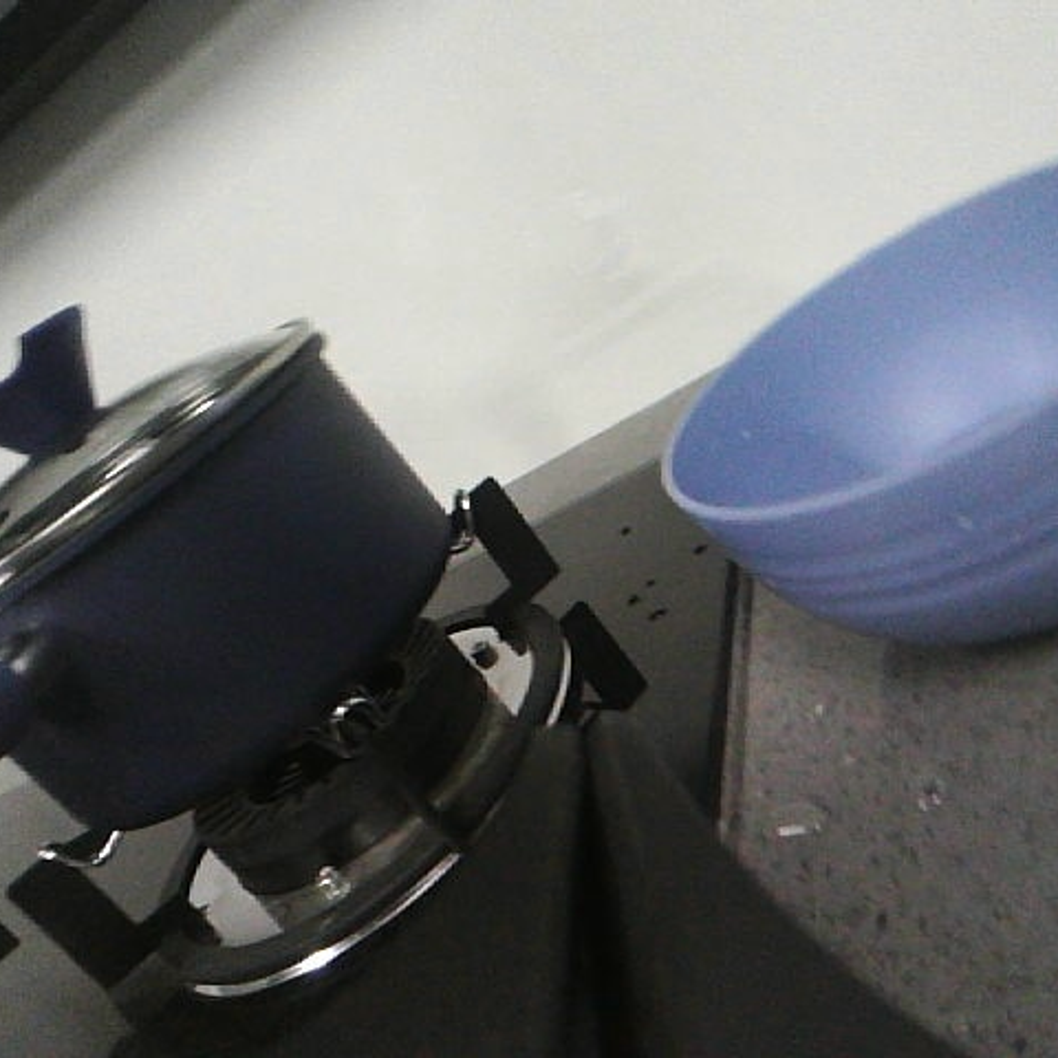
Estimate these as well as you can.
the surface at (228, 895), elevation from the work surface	2 cm.
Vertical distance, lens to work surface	17 cm.
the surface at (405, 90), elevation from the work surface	20 cm.
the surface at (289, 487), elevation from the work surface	12 cm.
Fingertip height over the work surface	11 cm.
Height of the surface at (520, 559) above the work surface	3 cm.
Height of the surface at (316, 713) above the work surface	7 cm.
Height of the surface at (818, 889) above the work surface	0 cm.
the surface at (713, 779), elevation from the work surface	0 cm.
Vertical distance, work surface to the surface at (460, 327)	9 cm.
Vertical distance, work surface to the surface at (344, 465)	12 cm.
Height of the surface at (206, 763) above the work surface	8 cm.
